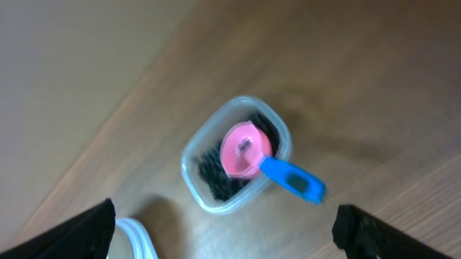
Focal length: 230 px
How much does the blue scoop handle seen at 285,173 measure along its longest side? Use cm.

It measures roughly 7.8 centimeters.

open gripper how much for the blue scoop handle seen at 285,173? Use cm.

Looks like 2.6 centimeters.

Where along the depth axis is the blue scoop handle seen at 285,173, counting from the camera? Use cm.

Estimated at 25.6 centimeters.

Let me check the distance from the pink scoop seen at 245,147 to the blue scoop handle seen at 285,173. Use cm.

roughly 10.4 centimeters

